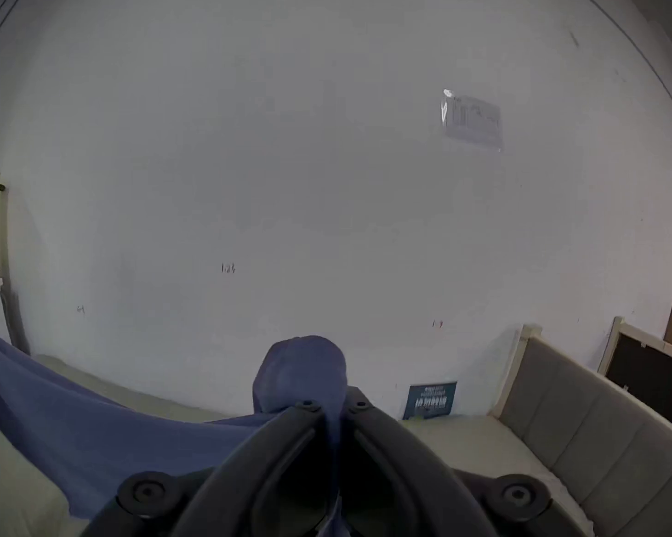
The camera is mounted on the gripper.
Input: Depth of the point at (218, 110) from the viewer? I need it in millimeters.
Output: 582 mm, roughly.
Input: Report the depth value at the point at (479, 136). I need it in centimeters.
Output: The point at (479, 136) sits about 64.3 cm away.
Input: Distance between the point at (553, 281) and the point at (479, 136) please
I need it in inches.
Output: Around 23.0 in.
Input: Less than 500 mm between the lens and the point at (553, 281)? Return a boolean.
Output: false
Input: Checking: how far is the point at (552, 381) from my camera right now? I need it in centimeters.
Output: Estimated at 52.1 cm.
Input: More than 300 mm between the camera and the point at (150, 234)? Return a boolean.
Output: true
